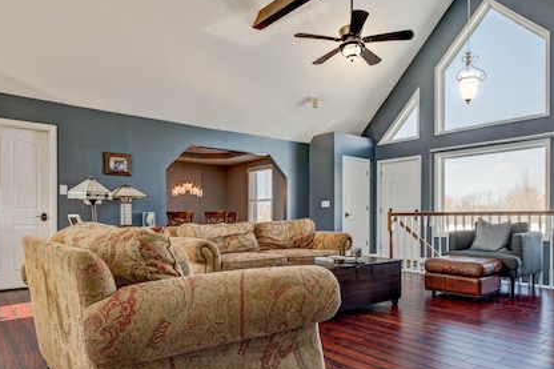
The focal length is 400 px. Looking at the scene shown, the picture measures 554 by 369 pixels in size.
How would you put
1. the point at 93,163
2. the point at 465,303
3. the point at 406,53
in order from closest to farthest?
1. the point at 465,303
2. the point at 93,163
3. the point at 406,53

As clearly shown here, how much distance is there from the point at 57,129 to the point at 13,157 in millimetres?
630

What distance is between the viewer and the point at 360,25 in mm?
4332

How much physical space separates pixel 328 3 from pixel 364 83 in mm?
1959

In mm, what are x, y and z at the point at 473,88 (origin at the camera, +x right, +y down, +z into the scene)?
(2613, -1260, 5344)

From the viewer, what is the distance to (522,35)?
618 cm

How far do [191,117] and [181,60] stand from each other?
3.84 ft

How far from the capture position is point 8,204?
5.32 meters

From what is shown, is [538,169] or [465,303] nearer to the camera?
[465,303]

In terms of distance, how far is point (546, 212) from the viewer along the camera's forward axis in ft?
15.2

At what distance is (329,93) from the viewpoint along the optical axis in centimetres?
727

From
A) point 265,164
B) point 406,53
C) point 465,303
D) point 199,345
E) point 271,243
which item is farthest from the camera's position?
point 265,164

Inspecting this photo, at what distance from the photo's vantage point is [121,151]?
6168 millimetres

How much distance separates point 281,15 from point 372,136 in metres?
3.80

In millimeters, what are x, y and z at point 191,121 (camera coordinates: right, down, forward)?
(-1385, -997, 6831)

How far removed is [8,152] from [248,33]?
11.3 feet

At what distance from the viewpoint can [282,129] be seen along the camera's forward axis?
7.73m

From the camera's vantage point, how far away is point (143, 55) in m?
5.49

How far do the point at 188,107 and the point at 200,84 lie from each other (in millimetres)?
485

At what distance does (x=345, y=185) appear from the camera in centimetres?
777

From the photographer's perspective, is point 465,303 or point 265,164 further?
point 265,164

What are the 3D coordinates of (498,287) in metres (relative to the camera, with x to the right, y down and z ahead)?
(2.56, 1.18, 4.42)

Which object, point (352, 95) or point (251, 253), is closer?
point (251, 253)
